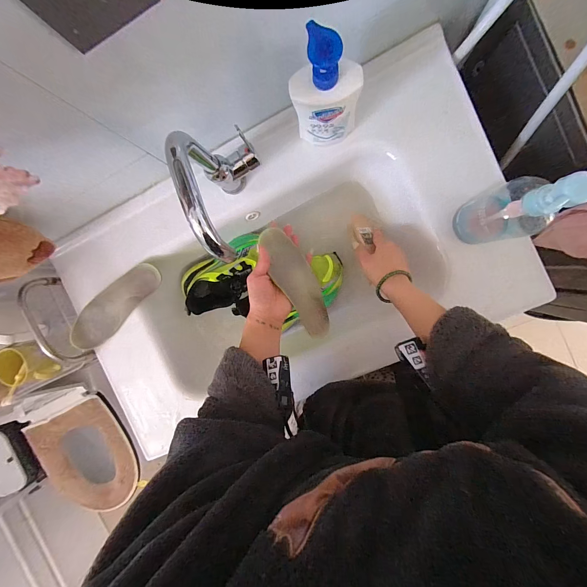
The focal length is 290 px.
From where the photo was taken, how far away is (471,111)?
0.456 metres

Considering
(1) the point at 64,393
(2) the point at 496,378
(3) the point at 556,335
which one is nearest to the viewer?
(2) the point at 496,378

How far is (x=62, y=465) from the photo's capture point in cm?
103.9

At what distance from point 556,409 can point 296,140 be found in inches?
19.12

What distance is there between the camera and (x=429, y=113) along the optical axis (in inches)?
18.39

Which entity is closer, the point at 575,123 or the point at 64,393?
the point at 575,123

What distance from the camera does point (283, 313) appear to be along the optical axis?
0.464 metres

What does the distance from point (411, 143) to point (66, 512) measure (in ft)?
6.104

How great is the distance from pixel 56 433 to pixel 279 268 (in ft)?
3.596

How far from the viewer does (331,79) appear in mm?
345

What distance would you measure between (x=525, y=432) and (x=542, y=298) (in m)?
0.302

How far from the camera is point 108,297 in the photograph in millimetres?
558

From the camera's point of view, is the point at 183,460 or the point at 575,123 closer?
the point at 183,460

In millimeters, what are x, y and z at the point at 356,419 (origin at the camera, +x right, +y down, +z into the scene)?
(89, 177, 413)

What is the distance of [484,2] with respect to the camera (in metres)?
0.439

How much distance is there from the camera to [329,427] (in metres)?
0.405

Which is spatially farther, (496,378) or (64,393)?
(64,393)

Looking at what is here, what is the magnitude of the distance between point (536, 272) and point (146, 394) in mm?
724

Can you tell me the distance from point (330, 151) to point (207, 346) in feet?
1.480

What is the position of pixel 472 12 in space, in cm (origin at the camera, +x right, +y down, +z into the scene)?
(27.5, -43.2, 45.2)

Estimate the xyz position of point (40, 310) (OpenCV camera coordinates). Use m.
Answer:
(-0.458, 0.031, 0.532)

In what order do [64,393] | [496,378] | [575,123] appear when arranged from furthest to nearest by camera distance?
[64,393]
[575,123]
[496,378]

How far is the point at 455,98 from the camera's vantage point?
45.6 centimetres
